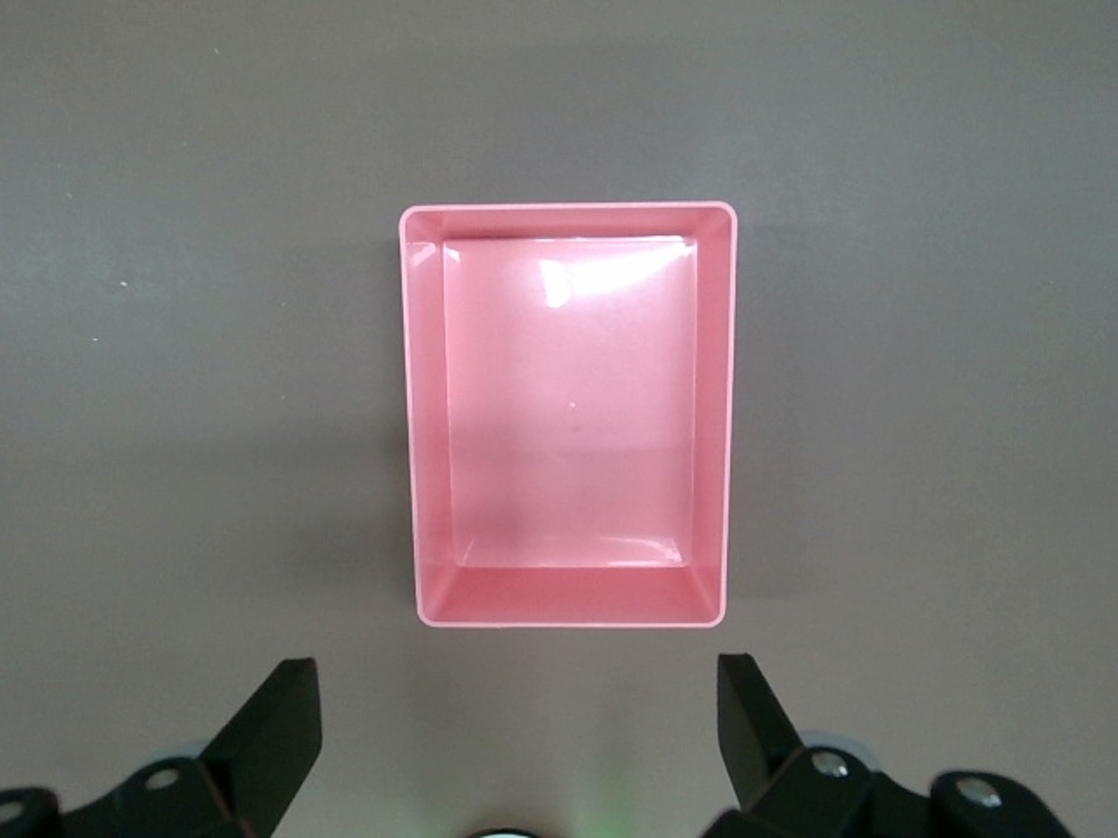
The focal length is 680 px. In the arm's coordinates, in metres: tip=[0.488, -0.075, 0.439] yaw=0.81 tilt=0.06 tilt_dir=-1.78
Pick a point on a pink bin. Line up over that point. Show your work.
Pink bin: pixel (570, 419)
Going straight down, the gripper lands at: (571, 415)
Offset right in the image: about -0.002 m
Offset up in the image: about -0.004 m
Image right, in the arm's axes = (cos(yaw), sin(yaw)) = (cos(0.81), sin(0.81)) = (0.689, 0.724)
Image up, in the arm's axes = (-sin(yaw), cos(yaw)) = (-0.724, 0.689)
Move = offset right * image right + offset up * image up = -0.002 * (0.689, 0.724) + (-0.004) * (-0.724, 0.689) = (0.002, -0.004) m
Target = tip + move = (0.488, -0.075) + (0.002, -0.004) = (0.490, -0.079) m
Length of the move = sqrt(0.002^2 + (-0.004)^2) = 0.004 m
Already lined up (within 0.02 m)? 0.004 < 0.02, so yes
